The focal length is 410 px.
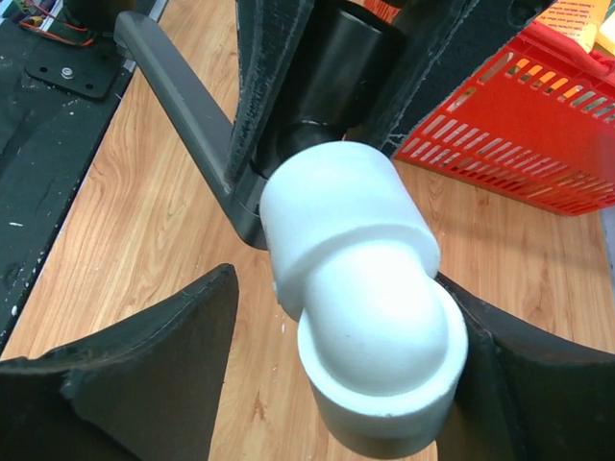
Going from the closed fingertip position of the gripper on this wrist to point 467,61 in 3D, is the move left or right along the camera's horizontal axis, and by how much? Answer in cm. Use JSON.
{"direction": "right", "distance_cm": 3.8}

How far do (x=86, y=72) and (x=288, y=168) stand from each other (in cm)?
40.5

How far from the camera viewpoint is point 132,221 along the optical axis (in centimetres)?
38.3

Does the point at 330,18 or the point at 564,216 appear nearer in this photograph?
the point at 330,18

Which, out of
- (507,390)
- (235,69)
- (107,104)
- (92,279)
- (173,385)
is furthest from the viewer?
(235,69)

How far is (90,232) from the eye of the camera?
0.367 metres

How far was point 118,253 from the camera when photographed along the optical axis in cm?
37.0

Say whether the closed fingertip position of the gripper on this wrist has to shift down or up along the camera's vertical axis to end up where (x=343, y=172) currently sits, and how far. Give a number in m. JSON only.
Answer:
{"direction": "up", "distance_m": 0.029}

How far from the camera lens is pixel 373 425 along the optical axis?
7.4 cm

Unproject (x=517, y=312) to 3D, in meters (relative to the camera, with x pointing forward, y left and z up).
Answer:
(0.511, -0.267, -0.104)

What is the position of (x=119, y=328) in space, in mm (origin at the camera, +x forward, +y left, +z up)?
(92, 41, -22)

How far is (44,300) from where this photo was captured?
337 millimetres

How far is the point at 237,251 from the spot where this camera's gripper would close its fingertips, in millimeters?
268

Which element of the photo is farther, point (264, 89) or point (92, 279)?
point (92, 279)

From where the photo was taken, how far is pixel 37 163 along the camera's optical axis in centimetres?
36.9

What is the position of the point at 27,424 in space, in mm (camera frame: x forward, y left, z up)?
(53, 35, -25)

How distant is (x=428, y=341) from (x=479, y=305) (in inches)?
1.57

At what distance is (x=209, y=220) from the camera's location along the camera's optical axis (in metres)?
0.410

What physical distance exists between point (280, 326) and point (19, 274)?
220 mm

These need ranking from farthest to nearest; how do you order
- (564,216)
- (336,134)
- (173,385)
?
1. (564,216)
2. (336,134)
3. (173,385)

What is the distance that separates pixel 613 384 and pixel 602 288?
0.682 metres

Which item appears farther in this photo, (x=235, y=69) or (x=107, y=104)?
(x=235, y=69)

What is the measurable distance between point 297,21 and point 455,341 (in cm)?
7.7

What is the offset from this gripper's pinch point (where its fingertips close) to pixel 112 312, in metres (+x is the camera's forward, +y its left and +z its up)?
(0.202, 0.163, -0.052)

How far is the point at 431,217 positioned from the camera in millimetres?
516

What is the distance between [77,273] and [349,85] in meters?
0.326

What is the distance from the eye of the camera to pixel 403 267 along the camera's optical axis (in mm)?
77
